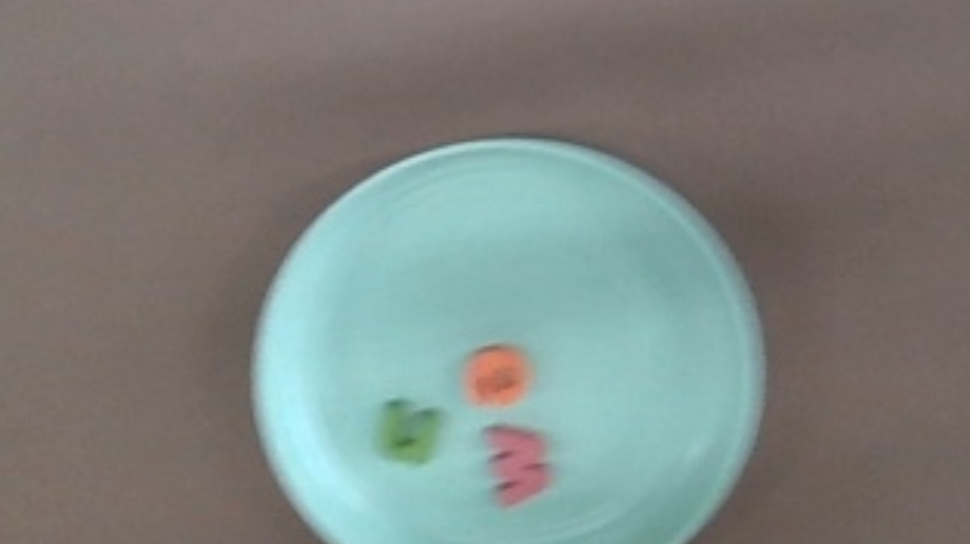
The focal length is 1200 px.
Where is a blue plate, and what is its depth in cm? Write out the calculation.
Location: (514, 347)
Edges: (254, 374), (761, 374)
Size in the image = 761 - 254 = 507 px
Real size: about 20.1 cm
Distance from the camera = focal length * real size / size in the image = 1200 * 20.1 / 507 = 47.6 cm
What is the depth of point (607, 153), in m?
0.480
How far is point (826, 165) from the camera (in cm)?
48.0
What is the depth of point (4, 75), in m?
0.475
